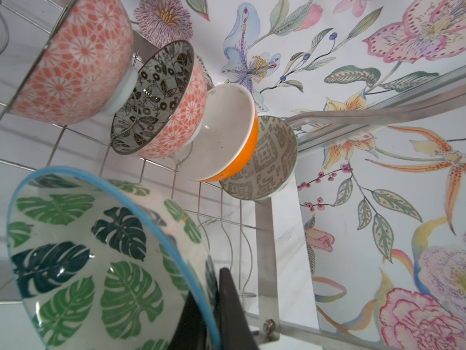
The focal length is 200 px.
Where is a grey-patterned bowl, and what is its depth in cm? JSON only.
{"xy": [263, 177], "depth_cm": 30.1}
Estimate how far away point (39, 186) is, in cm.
8.8
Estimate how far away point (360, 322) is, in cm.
41.5
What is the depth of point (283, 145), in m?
0.280
